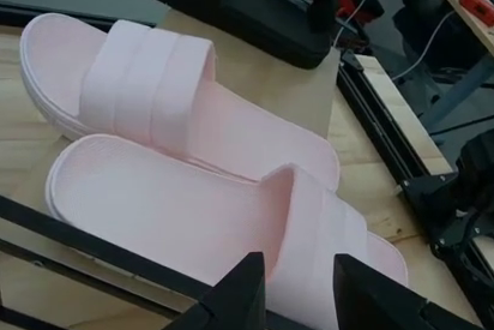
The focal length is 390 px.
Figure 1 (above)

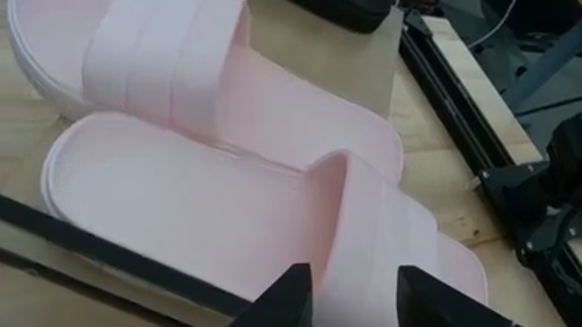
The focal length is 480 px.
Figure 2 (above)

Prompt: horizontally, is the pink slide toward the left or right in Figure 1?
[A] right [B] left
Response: [B]

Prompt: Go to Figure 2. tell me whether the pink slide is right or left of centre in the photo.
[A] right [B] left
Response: [B]

